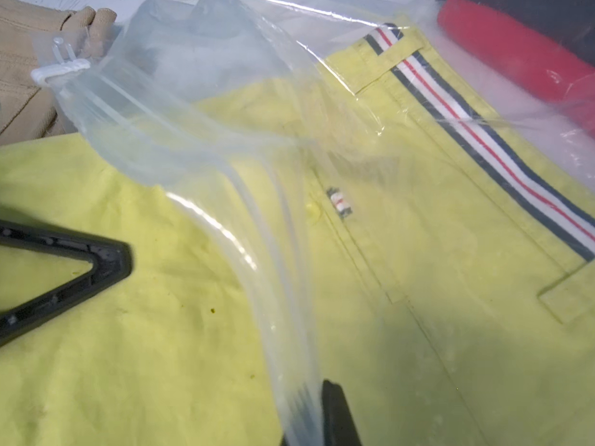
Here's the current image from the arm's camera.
**Question:** Distance from camera to pixel column 428, row 73 minus distance to the waistband at column 520, row 184: what is it (cm)? Roughly is fine.
**Answer:** 4 cm

**Question:** Distance from camera to pixel column 490, row 216 minus distance to pixel column 254, row 440: what is it (cm)? Roughly is fine.
**Answer:** 3 cm

**Question:** What depth would a depth sensor at the camera report for pixel column 468, row 190 (cm)? Roughly is fine.
**Answer:** 18 cm

**Question:** Work out how far pixel column 173, row 417 is from the waistband at column 520, row 184. Report lengths in cm. Roughly is fine.
**Answer:** 21 cm

